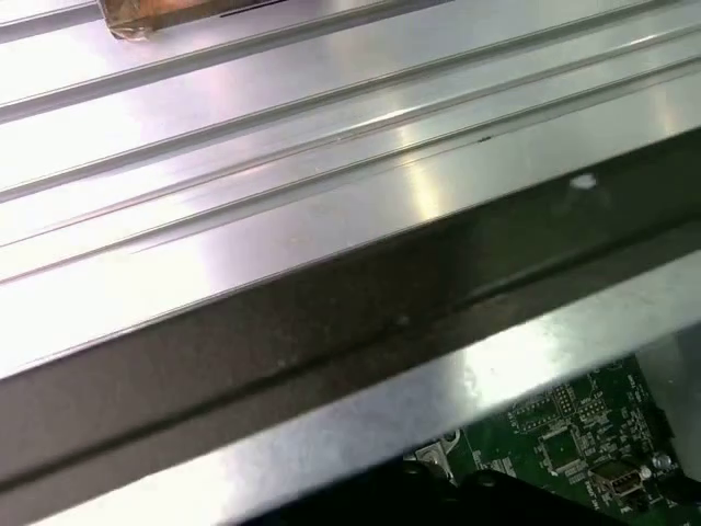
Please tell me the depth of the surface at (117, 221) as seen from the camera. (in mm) around 203 mm
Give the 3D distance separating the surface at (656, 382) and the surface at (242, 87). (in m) around 0.253 m
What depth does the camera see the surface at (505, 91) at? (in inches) around 9.0 in
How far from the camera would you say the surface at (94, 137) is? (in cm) around 20.5 cm
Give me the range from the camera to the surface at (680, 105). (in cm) around 23.4 cm
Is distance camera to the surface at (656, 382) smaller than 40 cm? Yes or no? yes
